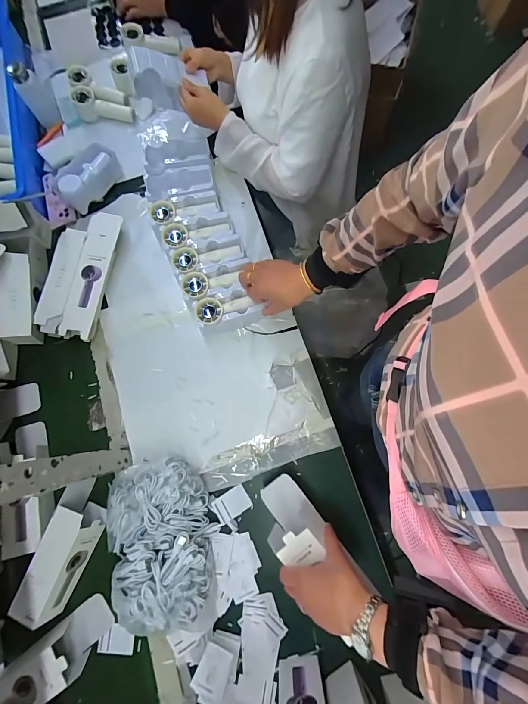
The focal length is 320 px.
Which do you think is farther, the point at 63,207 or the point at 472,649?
the point at 63,207

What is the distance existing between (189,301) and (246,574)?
21.02 inches

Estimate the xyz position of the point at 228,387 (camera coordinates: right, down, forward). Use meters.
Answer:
(-0.073, 0.074, 0.663)

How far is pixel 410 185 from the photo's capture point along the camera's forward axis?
1.100ft

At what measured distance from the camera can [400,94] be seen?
4.218 ft

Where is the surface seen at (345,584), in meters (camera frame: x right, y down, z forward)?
(0.105, 0.301, 0.410)

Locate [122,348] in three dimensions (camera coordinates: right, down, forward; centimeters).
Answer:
(-30.9, -0.8, 69.4)

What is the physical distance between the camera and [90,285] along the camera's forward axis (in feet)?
2.265

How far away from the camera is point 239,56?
0.757 metres

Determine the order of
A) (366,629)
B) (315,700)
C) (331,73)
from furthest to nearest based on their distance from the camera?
(331,73), (315,700), (366,629)

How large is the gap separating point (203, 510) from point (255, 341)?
34.8 cm

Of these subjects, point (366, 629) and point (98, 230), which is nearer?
point (366, 629)

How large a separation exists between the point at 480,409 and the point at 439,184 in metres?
0.195

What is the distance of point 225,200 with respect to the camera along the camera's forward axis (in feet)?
2.539

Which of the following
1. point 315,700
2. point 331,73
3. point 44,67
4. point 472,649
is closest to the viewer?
point 472,649

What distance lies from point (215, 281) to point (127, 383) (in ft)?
0.934

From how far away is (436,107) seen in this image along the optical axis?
136.2cm

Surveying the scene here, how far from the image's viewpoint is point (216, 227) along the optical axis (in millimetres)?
708

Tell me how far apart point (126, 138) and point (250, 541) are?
3.283 ft

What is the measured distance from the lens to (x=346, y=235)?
446 millimetres

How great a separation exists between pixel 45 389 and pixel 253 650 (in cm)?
65.2

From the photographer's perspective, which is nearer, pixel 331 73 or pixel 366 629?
pixel 366 629

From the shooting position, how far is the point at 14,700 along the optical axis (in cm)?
52.0
